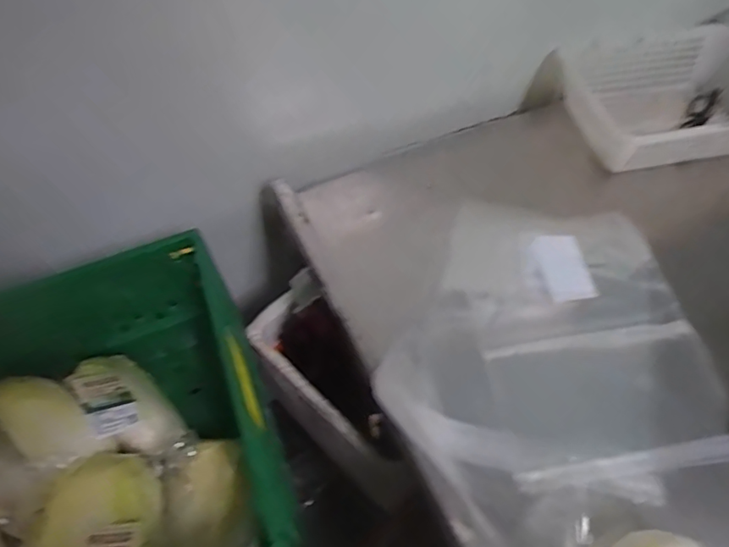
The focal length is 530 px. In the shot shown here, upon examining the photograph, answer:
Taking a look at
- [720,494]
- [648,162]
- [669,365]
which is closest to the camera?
[720,494]

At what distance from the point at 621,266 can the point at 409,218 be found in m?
0.283

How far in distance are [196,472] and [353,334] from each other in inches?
9.01

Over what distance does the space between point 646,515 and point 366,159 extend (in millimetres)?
615

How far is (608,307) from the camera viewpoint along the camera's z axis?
631 mm

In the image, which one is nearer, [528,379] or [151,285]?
[528,379]

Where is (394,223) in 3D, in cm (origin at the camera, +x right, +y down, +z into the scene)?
(4.3, -6.8, 72.9)

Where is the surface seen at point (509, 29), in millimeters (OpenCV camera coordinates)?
(218, -367, 789)

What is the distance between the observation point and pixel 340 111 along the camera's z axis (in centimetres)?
75.2

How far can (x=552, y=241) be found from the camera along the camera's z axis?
27.17 inches

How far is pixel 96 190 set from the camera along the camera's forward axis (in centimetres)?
66.4

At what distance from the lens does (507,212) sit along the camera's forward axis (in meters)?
0.747

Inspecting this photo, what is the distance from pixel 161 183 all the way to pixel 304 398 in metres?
0.341

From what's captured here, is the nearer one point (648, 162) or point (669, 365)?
point (669, 365)

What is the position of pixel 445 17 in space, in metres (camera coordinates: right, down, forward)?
(0.111, -0.346, 0.715)

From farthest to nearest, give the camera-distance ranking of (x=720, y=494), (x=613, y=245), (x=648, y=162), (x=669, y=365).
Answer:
(x=648, y=162), (x=613, y=245), (x=669, y=365), (x=720, y=494)

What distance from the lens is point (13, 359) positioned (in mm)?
724

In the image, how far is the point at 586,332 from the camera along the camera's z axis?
0.618 m

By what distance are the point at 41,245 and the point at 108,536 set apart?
389mm

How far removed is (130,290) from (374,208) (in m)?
0.337

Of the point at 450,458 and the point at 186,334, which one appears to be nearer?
the point at 450,458

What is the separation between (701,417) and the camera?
1.803 ft

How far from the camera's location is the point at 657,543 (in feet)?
1.407
